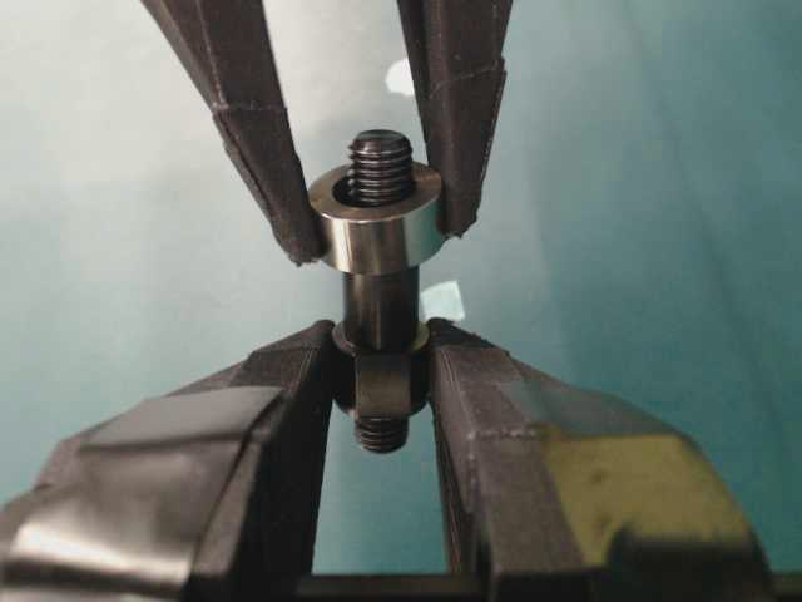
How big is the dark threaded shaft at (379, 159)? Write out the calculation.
Real span ~ 1.2 cm
Opposite edges: (377, 129), (382, 204)
Span in pixels = sqrt((382 - 377)**2 + (204 - 129)**2) = 75 px
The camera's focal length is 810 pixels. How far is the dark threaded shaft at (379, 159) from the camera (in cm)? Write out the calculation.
Distance = focal length * real span / span in pixels = 810 * 1.2 / 75 = 13.0 cm
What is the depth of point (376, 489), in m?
0.22
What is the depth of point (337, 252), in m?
0.13
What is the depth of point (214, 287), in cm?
25.4
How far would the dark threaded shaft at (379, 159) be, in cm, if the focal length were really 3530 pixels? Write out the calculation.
Distance = focal length * real span / span in pixels = 3530 * 1.2 / 75 = 56.5 cm
